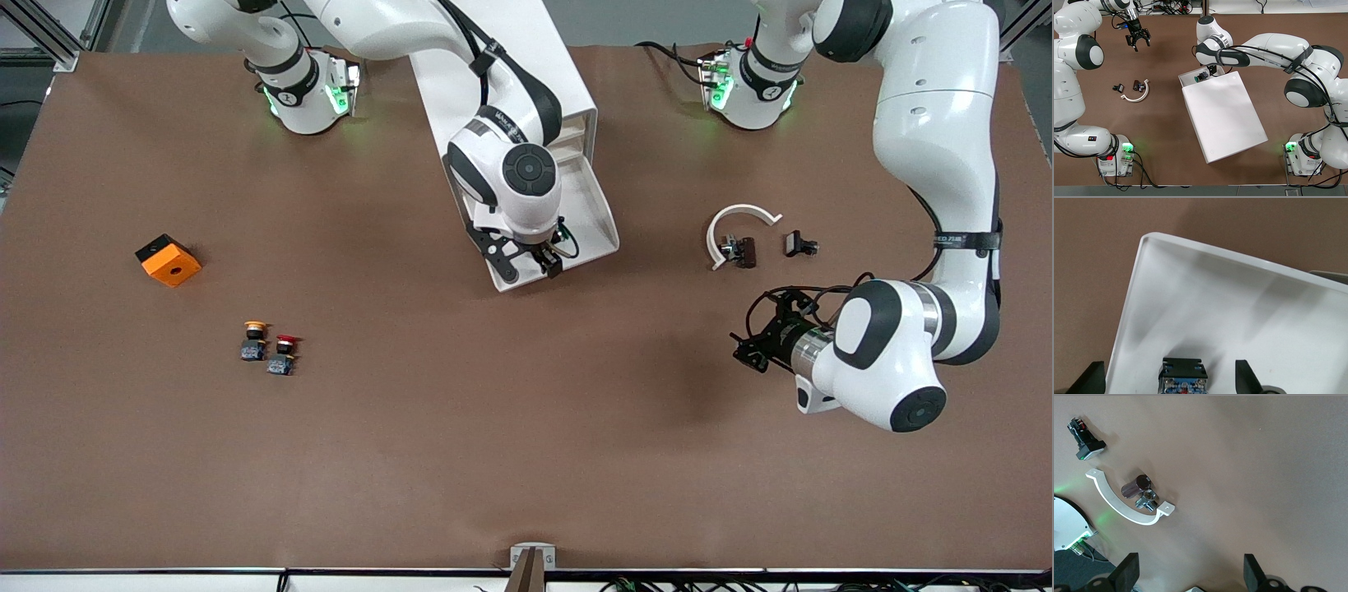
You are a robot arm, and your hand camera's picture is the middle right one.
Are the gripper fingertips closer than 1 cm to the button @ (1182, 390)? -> No.
